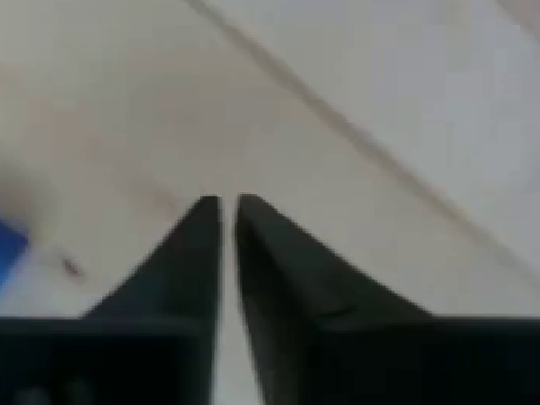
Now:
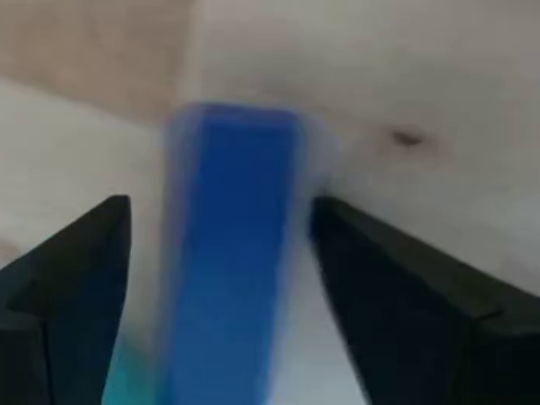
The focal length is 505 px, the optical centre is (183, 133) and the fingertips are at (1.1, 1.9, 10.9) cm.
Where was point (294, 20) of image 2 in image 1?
[24, 156]
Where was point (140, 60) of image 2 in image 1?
out of view
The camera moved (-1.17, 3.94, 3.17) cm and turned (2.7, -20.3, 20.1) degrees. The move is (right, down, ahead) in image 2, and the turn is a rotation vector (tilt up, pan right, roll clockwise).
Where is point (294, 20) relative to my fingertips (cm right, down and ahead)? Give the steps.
Same point in image 1: (24, 156)
Lens distortion: small
Corrected for the turn = (24, 156) rotated by (-2.7, 20.3, -20.1) degrees = (225, 199)
Disparity in y = 199 - 20 = 179 px
Pixels from centre = 199 - 133 = 66 px
Depth = (focal length * move down - pixels from centre * move ahead) / disparity = (505 * 3.94 - 66 * 3.17) / 179 = (1989.7 - 209.22) / 179 = 1780.48 / 179 = 9.9 cm
Right of the camera = (x - centre x) * depth / focal length = (294 - 183) * 9.9 / 505 = 2.2 cm
Down from the camera = (y - centre y) * depth / focal length = (20 - 133) * 9.9 / 505 = -2.2 cm
From the fingertips = (right, down, depth) - fingertips = (2.2, -2.2, 9.9) - (1.1, 1.9, 10.9) = (1.1, -4.1, -1.0) cm
Is that point where the fingertips would close? no
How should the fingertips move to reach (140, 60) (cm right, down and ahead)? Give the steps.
Same point in image 1: out of view, so can't triangulate
Estimated depth: about 10.8 cm
Right of the camera = (x - centre x) * depth / focal length = (140 - 183) * 10.8 / 505 = -0.9 cm
Down from the camera = (y - centre y) * depth / focal length = (60 - 133) * 10.8 / 505 = -1.6 cm
From the fingertips = (right, down, depth) - fingertips = (-0.9, -1.6, 10.8) - (1.1, 1.9, 10.9) = (-2.0, -3.5, -0.1) cm
Is that point where the fingertips would close? no
